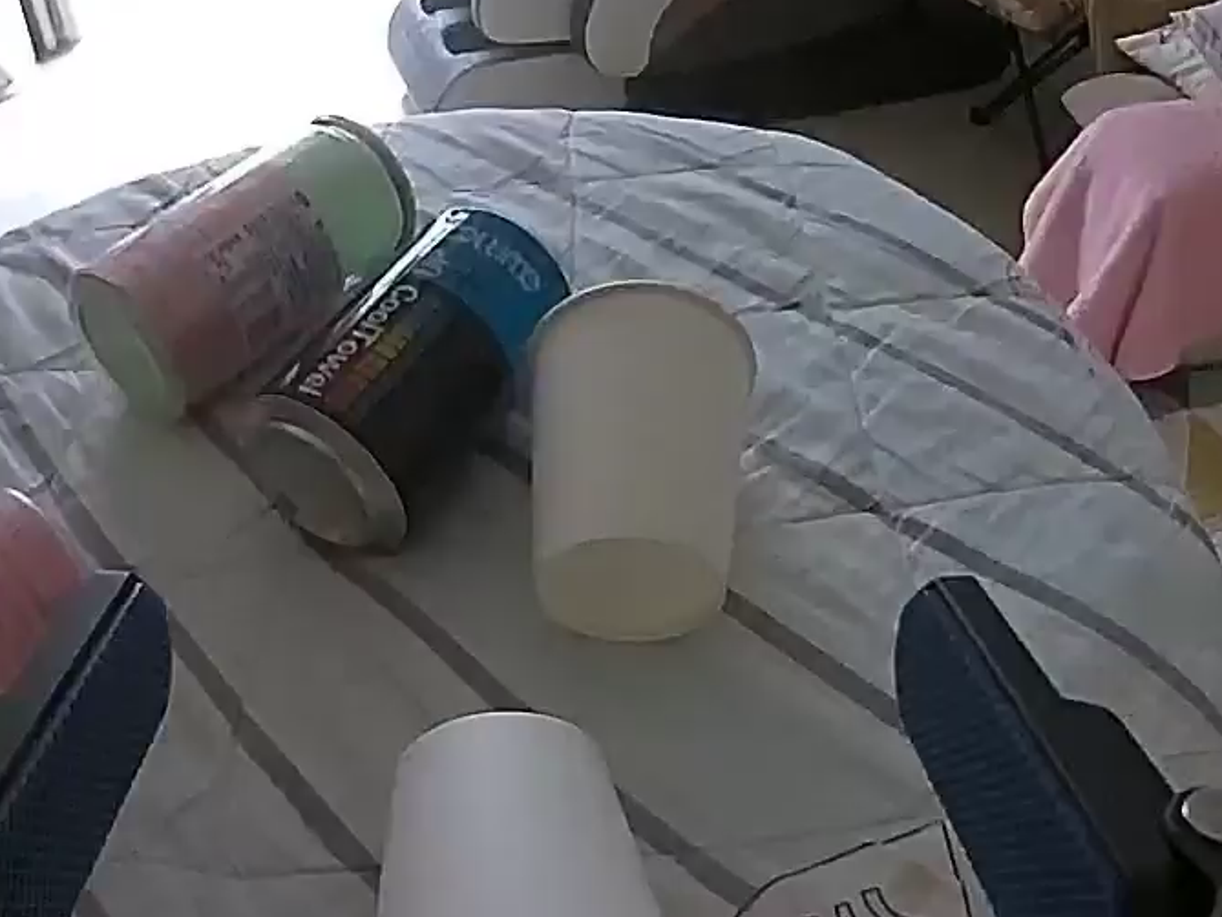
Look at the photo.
Question: Would turning the camera to the left make the blue can at column 369, row 421 drift toward the edge of the frame?
A: no B: yes
Answer: A

Question: Laying a cloth over one half of the frame, right or left, which half leaves the blue can at column 369, row 421 uncovered?
A: right B: left
Answer: A

